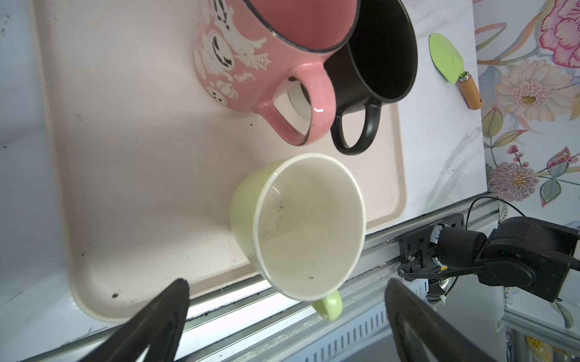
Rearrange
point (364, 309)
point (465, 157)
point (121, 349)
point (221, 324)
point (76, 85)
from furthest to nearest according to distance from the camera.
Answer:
point (465, 157), point (364, 309), point (221, 324), point (76, 85), point (121, 349)

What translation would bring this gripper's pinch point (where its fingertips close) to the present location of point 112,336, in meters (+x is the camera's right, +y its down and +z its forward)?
(-0.053, -0.005, -0.032)

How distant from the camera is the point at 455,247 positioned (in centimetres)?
31.9

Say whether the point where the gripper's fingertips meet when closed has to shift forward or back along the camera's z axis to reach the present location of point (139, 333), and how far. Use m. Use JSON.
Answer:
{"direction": "back", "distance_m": 0.029}

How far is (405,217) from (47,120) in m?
0.421

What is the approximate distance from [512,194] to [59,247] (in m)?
0.797

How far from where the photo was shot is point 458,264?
0.316 m

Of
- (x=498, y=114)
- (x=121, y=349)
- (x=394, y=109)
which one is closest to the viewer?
(x=121, y=349)

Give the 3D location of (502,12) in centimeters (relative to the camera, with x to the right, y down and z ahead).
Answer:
(51.6, -36.5, 48.6)

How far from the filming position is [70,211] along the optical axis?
14.6 cm

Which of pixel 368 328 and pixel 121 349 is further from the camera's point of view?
pixel 368 328

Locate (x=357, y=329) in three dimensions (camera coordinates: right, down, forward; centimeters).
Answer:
(9.6, 19.7, 27.8)

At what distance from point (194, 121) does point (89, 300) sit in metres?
0.148

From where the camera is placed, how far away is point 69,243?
14.2 cm

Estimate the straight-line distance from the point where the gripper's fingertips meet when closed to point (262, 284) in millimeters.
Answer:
139

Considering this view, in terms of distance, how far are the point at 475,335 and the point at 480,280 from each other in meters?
0.262

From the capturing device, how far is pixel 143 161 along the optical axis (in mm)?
168

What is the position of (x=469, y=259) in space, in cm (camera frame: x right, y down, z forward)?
(27.2, 11.6, 30.2)

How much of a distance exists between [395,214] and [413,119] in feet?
0.534

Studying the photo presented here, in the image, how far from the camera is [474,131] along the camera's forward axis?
46.3cm

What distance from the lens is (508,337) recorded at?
0.516m

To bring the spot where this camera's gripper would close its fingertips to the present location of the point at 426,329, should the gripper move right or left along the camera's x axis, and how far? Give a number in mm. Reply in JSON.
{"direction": "right", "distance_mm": 48}

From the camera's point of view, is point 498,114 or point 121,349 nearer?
point 121,349

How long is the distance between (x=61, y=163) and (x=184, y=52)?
12.5cm

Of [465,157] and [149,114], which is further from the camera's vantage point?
[465,157]

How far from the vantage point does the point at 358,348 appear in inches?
10.94

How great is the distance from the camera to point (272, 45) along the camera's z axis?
10.4 cm
